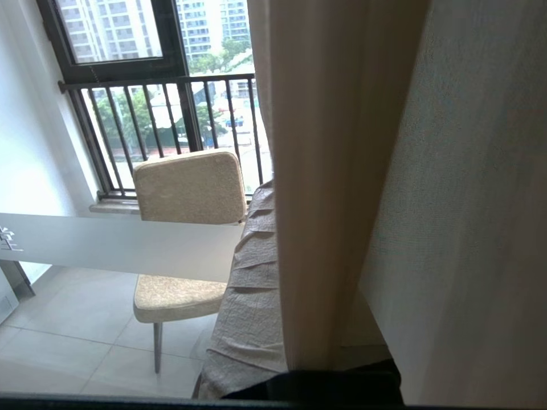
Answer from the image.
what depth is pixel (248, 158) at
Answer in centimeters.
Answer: 212.3 centimeters.
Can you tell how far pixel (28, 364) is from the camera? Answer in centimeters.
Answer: 169.5 centimeters.
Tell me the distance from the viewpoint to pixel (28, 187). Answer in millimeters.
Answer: 2046 millimeters.
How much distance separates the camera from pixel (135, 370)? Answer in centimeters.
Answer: 162.8 centimeters.
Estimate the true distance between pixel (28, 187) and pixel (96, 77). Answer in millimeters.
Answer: 749 millimeters.
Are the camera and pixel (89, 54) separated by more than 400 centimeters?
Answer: No.
